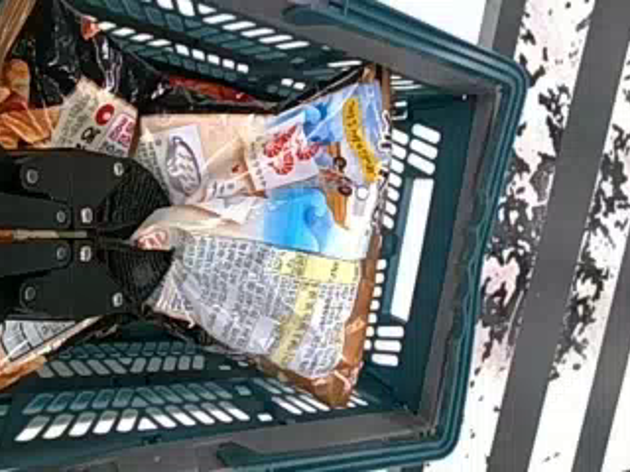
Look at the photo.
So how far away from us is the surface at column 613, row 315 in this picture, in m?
In this image, the depth of the surface at column 613, row 315 is roughly 2.235 m.
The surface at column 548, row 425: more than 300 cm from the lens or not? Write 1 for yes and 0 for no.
0
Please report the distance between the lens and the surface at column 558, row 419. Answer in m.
The distance between the lens and the surface at column 558, row 419 is 2.113 m.
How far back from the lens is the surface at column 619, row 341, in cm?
The camera sees the surface at column 619, row 341 at a depth of 231.0 cm.
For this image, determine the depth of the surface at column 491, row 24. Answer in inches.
The surface at column 491, row 24 sits 56.9 in from the camera.
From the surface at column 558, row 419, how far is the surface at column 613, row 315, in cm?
The surface at column 558, row 419 and the surface at column 613, row 315 are 61.6 cm apart.
